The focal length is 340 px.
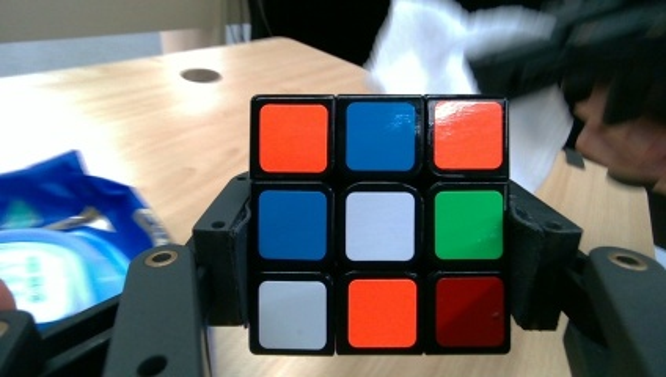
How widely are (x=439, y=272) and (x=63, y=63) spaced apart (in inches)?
92.69

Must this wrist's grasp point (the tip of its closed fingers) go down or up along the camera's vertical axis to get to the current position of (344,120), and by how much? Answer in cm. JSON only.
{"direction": "up", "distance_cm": 1.8}

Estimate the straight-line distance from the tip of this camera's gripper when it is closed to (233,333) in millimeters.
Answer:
121

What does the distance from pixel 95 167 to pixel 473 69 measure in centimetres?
27.8

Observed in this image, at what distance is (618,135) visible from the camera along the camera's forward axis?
169 millimetres

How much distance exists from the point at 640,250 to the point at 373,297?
35.1 cm

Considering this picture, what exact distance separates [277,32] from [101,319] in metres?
1.45

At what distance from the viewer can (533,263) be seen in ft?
0.23

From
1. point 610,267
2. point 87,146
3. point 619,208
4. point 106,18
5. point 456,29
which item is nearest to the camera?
point 610,267

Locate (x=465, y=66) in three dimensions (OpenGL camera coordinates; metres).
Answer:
(0.054, 0.049, -0.137)

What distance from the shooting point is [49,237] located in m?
0.17

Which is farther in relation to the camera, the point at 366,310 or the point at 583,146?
the point at 583,146

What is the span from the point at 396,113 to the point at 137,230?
0.556 feet

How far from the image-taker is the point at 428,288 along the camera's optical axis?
7.6 cm

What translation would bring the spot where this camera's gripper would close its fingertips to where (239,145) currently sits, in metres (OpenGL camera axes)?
(-0.099, 0.044, -0.217)

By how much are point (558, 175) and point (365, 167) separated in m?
0.41

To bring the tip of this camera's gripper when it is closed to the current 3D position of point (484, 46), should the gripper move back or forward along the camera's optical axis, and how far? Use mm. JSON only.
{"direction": "forward", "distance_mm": 22}

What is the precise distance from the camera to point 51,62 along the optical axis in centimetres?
175.1

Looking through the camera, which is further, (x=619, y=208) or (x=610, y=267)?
(x=619, y=208)

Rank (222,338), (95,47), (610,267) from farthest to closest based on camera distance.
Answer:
1. (95,47)
2. (222,338)
3. (610,267)

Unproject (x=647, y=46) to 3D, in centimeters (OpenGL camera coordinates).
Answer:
(11.9, 5.4, -12.8)

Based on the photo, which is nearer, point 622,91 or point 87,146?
point 622,91

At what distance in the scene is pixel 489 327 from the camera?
2.99 inches

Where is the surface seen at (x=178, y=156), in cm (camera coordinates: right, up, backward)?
(-13.5, 2.8, -29.8)

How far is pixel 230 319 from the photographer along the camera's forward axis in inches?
2.98

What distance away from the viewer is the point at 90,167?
265mm

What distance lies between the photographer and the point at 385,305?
77 millimetres
